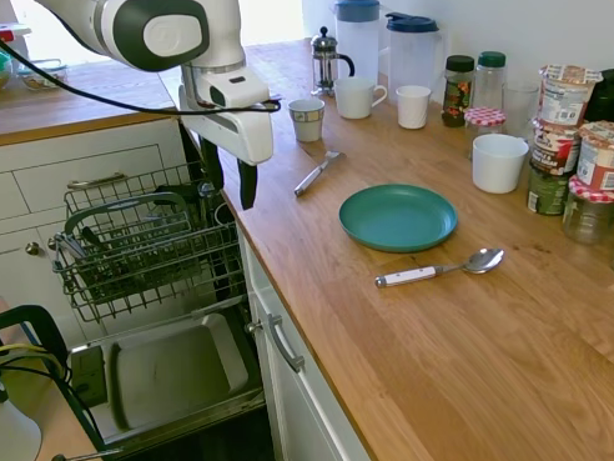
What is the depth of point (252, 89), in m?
0.637
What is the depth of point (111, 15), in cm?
53.1
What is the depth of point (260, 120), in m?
0.646
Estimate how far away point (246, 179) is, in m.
0.714
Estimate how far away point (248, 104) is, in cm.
63.1
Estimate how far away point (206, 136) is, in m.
0.728
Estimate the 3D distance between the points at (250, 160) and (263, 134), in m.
0.040
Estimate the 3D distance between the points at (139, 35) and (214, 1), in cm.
10.7
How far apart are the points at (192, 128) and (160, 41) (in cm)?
21.4
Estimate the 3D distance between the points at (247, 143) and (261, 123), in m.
0.033
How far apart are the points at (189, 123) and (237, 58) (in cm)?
16.5
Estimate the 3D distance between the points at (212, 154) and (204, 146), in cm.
1.7
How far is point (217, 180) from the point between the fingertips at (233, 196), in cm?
4.3
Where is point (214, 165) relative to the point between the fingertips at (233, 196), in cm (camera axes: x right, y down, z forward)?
-3.1, -5.0, -0.2
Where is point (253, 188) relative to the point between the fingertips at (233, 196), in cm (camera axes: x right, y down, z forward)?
4.3, -1.1, -4.6
